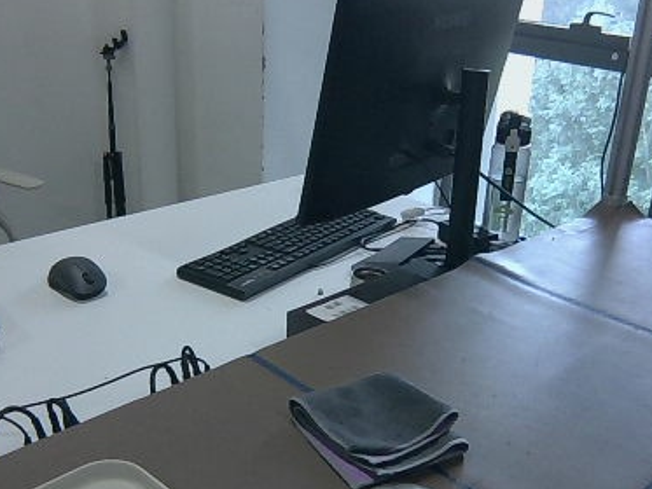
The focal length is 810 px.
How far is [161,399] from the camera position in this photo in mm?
775

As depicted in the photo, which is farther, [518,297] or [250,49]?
[250,49]

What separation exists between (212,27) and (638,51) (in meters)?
1.540

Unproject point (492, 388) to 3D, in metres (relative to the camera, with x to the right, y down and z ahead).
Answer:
(0.169, 0.147, 0.817)

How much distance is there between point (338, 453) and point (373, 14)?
58.8cm

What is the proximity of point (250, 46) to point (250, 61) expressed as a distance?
0.044 meters

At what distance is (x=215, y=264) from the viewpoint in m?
1.303

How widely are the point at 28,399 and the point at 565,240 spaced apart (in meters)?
0.791

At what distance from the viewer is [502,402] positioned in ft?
2.600

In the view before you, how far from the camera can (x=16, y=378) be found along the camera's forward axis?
0.991 meters

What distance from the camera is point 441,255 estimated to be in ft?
4.355

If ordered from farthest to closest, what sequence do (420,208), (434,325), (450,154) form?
1. (420,208)
2. (450,154)
3. (434,325)

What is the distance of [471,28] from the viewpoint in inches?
50.01

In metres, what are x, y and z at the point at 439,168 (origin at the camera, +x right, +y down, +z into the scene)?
(0.187, -0.124, 1.346)

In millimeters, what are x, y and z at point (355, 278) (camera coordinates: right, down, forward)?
(46, 53, 1246)

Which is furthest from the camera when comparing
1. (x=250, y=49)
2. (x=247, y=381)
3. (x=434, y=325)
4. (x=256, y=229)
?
(x=250, y=49)

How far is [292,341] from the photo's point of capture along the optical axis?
0.896m

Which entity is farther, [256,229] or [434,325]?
[256,229]

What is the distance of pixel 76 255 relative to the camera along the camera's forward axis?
127.6 cm

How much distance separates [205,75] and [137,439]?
2.003 metres

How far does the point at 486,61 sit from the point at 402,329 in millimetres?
604

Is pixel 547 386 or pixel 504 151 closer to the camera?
pixel 547 386

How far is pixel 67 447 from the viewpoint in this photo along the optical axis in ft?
2.275
